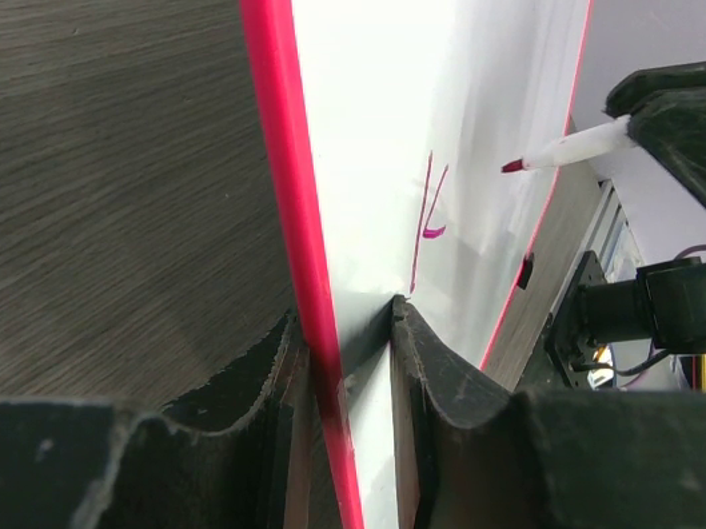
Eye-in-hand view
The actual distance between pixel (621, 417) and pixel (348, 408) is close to 11 cm.
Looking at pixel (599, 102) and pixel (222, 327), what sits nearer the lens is pixel (222, 327).
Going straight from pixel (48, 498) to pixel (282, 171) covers 7 cm.
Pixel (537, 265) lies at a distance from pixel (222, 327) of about 37 cm.
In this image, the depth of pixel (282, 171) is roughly 9 cm.
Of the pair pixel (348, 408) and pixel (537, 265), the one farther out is pixel (537, 265).
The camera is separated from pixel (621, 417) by 3 cm.
